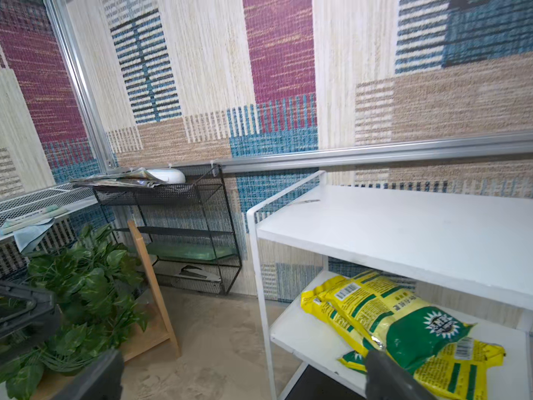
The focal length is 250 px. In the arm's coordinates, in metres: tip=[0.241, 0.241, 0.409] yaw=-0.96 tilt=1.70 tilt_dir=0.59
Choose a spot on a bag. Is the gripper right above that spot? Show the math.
Bag: at (406, 327)
Spot straight below the gripper: below the picture
Gap right in the picture ≈ 0.174 m
Gap up in the picture ≈ 0.181 m
Picture right, in the arm's axes = (cos(yaw), sin(yaw)) = (cos(-0.96), sin(-0.96)) = (0.574, -0.819)
Picture up, in the arm's axes = (-sin(yaw), cos(yaw)) = (0.819, 0.574)
Move = gap right · picture right + gap up · picture up = 0.174 · (0.574, -0.819) + 0.181 · (0.819, 0.574) = (0.248, -0.039) m
Goal = tip + move = (0.241, 0.241) + (0.248, -0.039) = (0.489, 0.202) m
Distance to move = √(0.248² + (-0.039)²) = 0.251 m
Lined up (within 0.02 m)? 0.251 ≥ 0.02, so no
